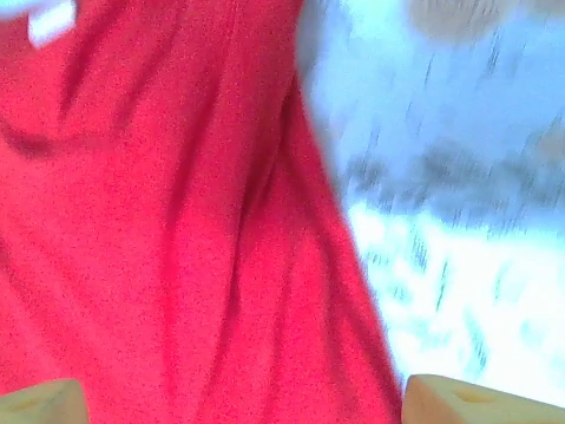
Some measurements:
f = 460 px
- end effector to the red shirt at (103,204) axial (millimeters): 120
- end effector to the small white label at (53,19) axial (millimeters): 168
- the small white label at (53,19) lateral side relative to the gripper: left
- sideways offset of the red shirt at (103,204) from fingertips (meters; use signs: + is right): -0.061
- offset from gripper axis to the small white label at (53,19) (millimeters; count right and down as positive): (-88, -67)
